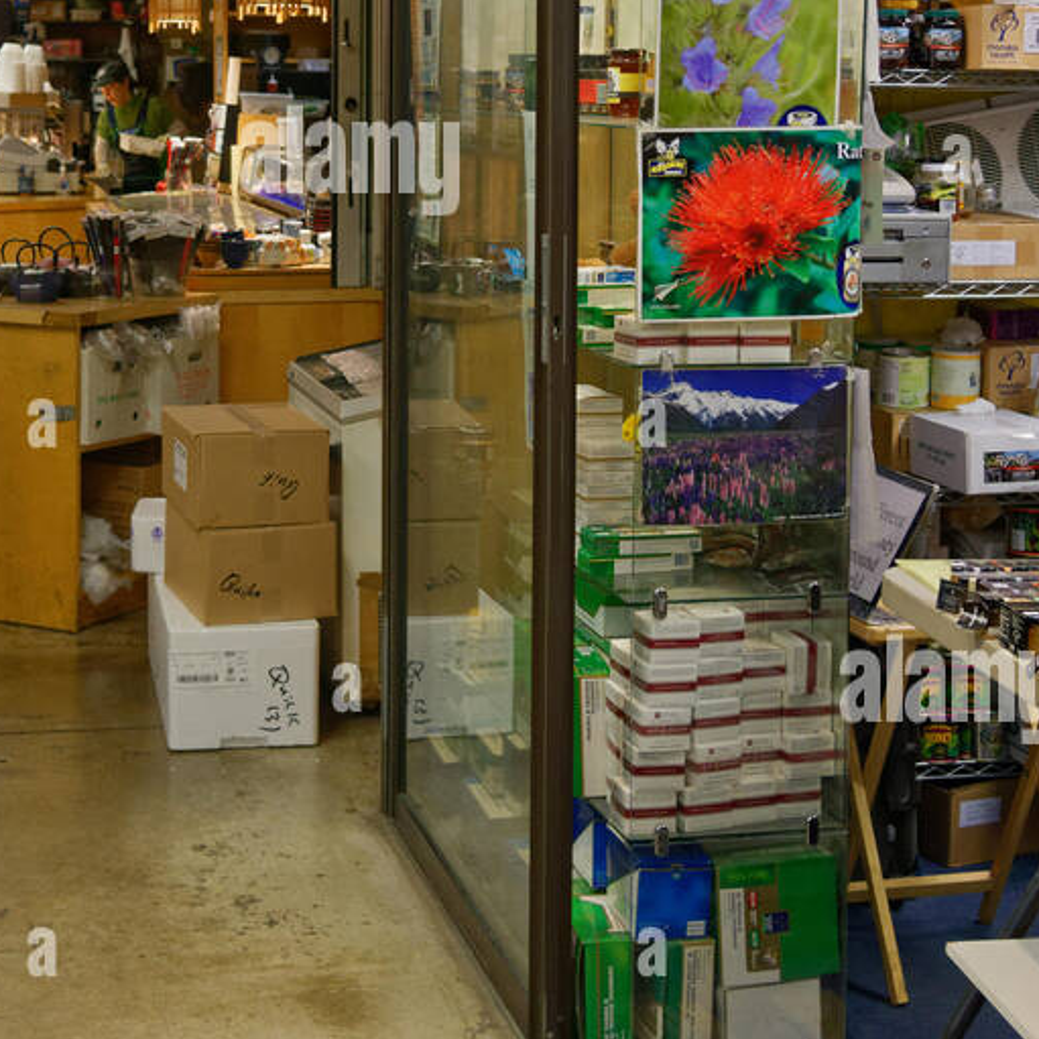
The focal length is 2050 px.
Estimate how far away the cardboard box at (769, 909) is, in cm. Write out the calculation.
Edge pixels: (777, 848), (777, 982)
Real size ≈ 24.5 cm
Apparent size = 982 - 848 = 134 px
Distance = focal length · real size / apparent size = 2050 · 24.5 / 134 = 374.8 cm
